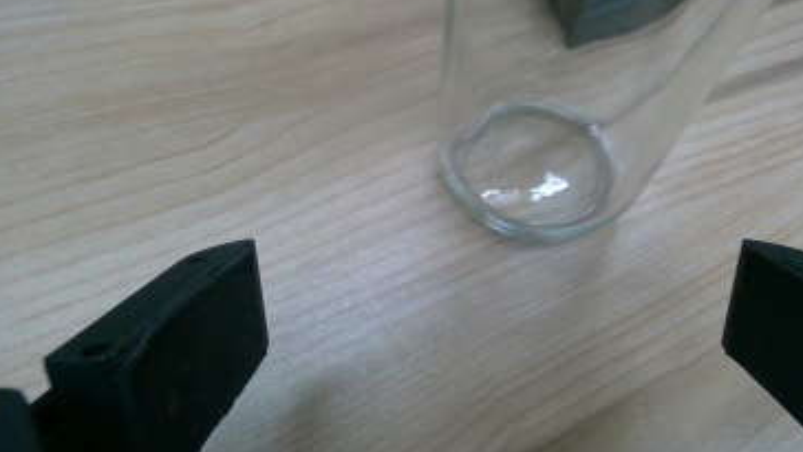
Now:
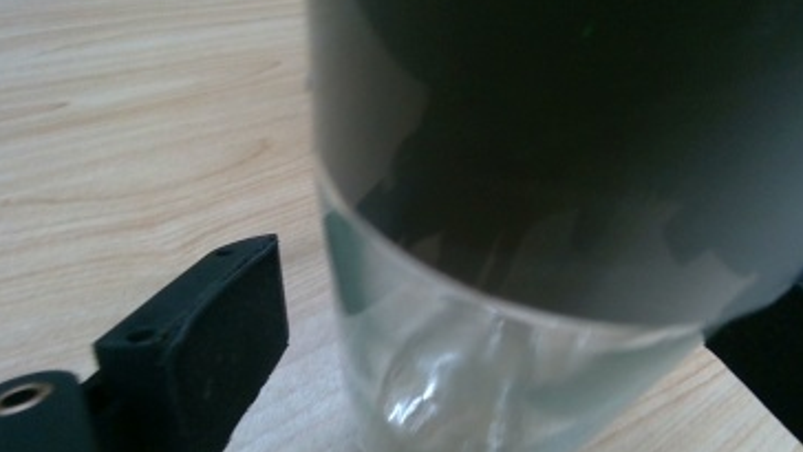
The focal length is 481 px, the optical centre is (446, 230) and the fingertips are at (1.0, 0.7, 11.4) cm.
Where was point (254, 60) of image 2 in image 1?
out of view
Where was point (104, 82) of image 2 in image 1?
out of view
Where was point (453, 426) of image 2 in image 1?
[532, 183]
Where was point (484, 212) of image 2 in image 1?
out of view
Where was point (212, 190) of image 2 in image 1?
out of view
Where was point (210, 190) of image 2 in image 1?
out of view
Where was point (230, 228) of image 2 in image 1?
[304, 11]
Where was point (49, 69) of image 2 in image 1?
out of view
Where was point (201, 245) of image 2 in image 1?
[278, 25]
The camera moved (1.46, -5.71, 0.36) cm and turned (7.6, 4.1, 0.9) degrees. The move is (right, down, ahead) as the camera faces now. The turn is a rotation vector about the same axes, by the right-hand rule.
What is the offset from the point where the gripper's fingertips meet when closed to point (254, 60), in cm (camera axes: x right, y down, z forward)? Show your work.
Same point in image 1: out of view, so can't triangulate
Estimated depth ≈ 25.4 cm
Right of the camera = (x - centre x) * depth / focal length = (254 - 446) * 25.4 / 481 = -10.1 cm
Down from the camera = (y - centre y) * depth / focal length = (60 - 230) * 25.4 / 481 = -9.0 cm
Offset = (right, down, depth) - fingertips = (-10.1, -9.0, 25.4) - (1.0, 0.7, 11.4) = (-11.1, -9.7, 14.0) cm
Between the fingers? no
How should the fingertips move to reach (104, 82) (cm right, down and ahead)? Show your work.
Same point in image 1: out of view, so can't triangulate
Estimated depth ≈ 22.8 cm
Right of the camera ≈ -16.4 cm
Down from the camera ≈ -7.1 cm
Offset = (right, down, depth) - fingertips = (-16.4, -7.1, 22.8) - (1.0, 0.7, 11.4) = (-17.4, -7.8, 11.4) cm
Between the fingers? no
